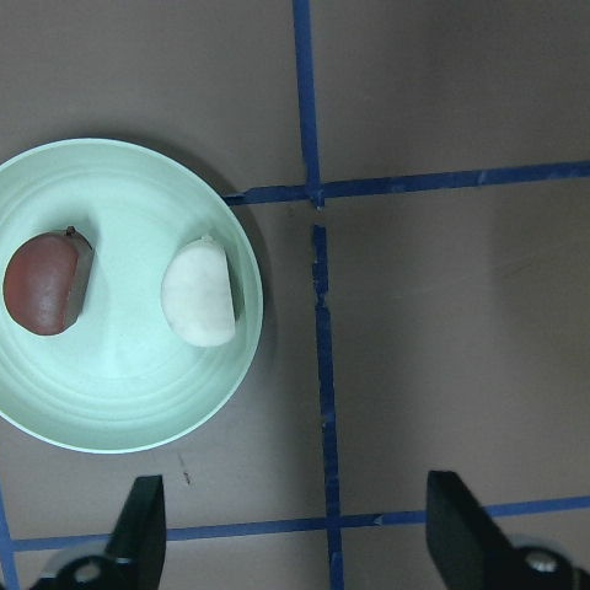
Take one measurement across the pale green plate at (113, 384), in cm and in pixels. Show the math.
Real size ≈ 19.7 cm
Edge pixels: (100, 139), (100, 451)
Size in the image = 451 - 139 = 312 px
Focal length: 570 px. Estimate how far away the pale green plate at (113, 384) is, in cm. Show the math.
Depth = focal length × real size / size in the image = 570 × 19.7 / 312 = 36.0 cm
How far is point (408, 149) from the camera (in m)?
0.356
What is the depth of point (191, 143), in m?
0.355
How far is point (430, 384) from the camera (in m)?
0.392
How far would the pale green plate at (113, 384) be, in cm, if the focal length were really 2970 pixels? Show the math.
Depth = focal length × real size / size in the image = 2970 × 19.7 / 312 = 187.5 cm
